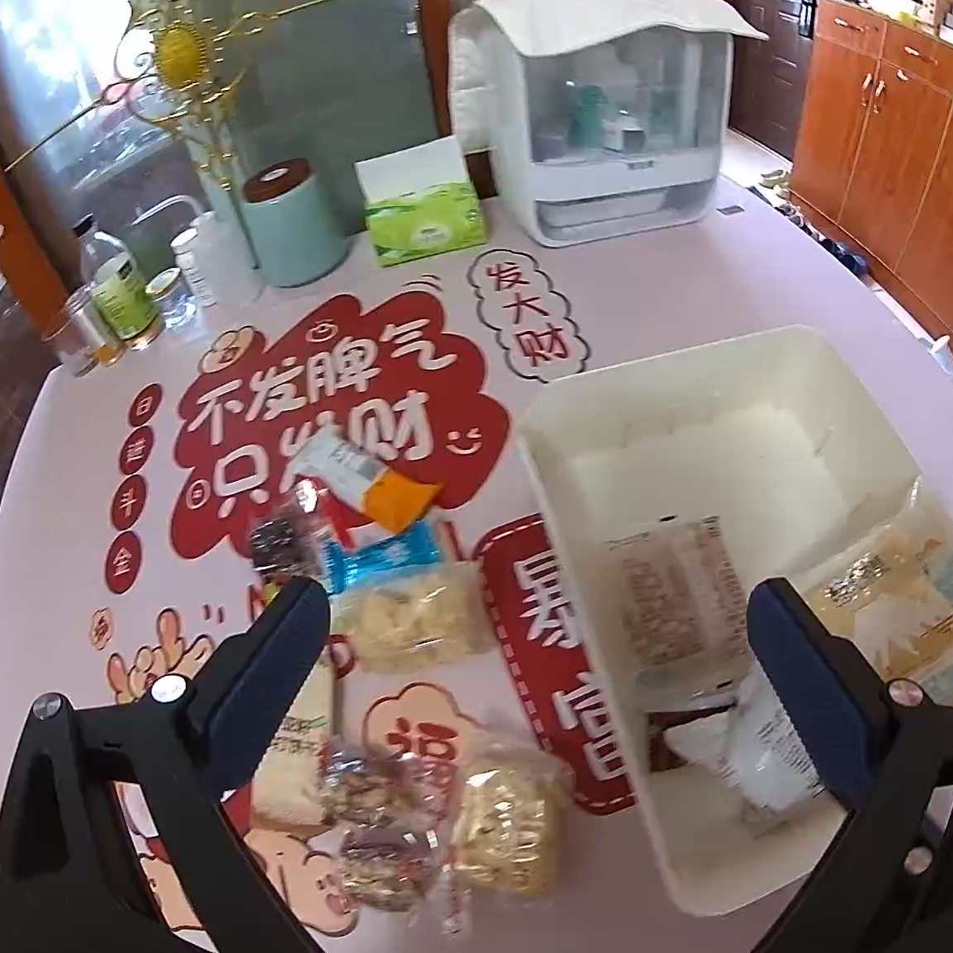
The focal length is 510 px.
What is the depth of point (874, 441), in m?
0.30
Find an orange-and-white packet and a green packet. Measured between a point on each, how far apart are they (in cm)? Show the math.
Orange-and-white packet: at (359, 478), depth ≈ 36.2 cm
Green packet: at (432, 221), depth ≈ 52.0 cm
Gap in the image plane ≈ 27.2 cm
Depth gap = 52.0 - 36.2 = 15.8 cm
Straight-line distance = √(gap in the image plane² + depth gap²) = √(27.2² + 15.8²) = 31.5 cm
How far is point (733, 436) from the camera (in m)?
0.38
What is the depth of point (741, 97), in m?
2.40
